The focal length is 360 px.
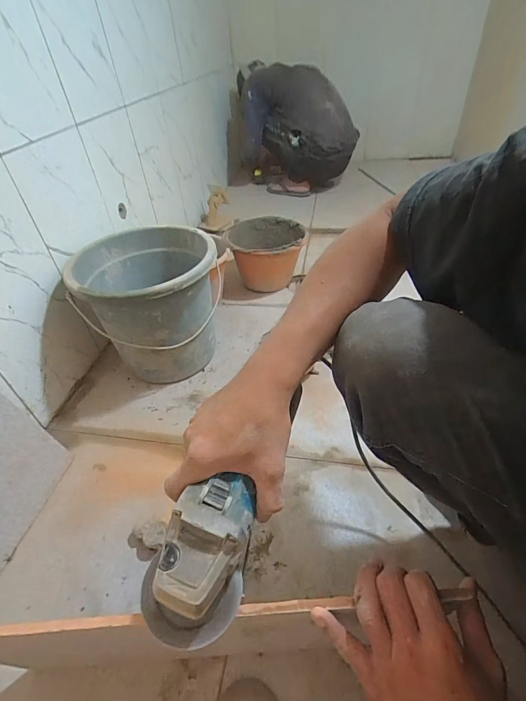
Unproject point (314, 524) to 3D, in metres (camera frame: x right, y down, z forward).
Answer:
(0.085, 0.289, 0.594)

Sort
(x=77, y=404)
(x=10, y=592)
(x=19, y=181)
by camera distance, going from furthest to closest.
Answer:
(x=77, y=404), (x=19, y=181), (x=10, y=592)

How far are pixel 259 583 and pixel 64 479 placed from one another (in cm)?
42.4

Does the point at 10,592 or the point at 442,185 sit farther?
the point at 10,592

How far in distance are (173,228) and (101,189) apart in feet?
0.936

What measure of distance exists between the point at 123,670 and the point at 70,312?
68.9cm

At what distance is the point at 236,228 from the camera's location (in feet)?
3.675

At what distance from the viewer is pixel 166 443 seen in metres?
0.741

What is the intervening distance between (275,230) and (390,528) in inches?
36.36

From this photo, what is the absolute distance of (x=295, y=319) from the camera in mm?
344

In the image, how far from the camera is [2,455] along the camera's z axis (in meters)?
0.595

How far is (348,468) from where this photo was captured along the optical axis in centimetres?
65.9

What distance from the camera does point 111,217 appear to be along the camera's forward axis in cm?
99.4

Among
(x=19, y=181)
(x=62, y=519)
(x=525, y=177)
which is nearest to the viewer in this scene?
(x=525, y=177)

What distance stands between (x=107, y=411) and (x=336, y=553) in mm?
566

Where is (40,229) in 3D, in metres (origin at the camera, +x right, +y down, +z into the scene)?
(-0.475, -0.259, 0.765)

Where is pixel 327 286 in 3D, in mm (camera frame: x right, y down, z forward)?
(64, -64, 357)

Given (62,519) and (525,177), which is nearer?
(525,177)

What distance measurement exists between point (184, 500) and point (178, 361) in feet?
1.803

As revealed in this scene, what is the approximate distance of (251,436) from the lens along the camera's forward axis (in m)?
0.304

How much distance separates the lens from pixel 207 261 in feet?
2.275

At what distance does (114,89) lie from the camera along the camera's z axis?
3.259 ft

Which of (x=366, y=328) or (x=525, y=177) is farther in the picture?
(x=366, y=328)
